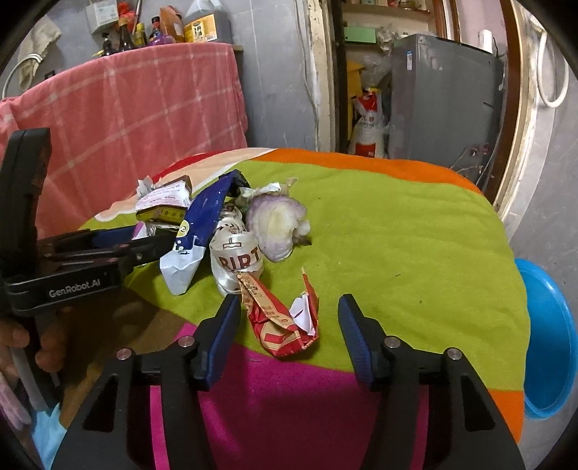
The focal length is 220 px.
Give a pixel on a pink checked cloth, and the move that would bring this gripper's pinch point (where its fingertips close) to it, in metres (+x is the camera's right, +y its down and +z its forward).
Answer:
(126,119), offset (-0.257, -0.230, 0.116)

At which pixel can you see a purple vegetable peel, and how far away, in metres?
(274, 224), 0.165 metres

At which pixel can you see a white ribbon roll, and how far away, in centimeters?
(237,256), 12.0 centimeters

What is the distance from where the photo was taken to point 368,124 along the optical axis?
1286mm

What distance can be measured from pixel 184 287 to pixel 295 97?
2.080 ft

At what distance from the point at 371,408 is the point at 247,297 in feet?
0.273

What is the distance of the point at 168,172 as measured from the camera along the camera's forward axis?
0.309 meters

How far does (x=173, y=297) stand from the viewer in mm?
134

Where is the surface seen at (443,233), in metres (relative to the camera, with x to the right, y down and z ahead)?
(0.124, -0.006, 0.145)

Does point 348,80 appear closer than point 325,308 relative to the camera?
No

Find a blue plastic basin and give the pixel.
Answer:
(549, 340)

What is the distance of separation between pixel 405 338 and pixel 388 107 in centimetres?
159.6

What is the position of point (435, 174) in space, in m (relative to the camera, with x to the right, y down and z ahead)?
(0.180, -0.081, 0.218)

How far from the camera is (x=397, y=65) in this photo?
0.815m

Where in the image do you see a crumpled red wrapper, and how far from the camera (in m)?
(282, 325), 0.091 m

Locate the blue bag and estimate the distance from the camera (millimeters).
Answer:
[202, 220], 157 millimeters

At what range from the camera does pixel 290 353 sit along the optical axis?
0.091 meters

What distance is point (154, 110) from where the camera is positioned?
29.3cm

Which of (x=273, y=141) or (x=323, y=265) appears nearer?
(x=323, y=265)

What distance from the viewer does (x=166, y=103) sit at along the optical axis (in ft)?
1.022

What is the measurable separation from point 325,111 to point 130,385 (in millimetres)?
706

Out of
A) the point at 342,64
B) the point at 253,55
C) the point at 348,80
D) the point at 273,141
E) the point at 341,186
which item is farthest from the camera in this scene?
the point at 348,80

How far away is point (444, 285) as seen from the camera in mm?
111
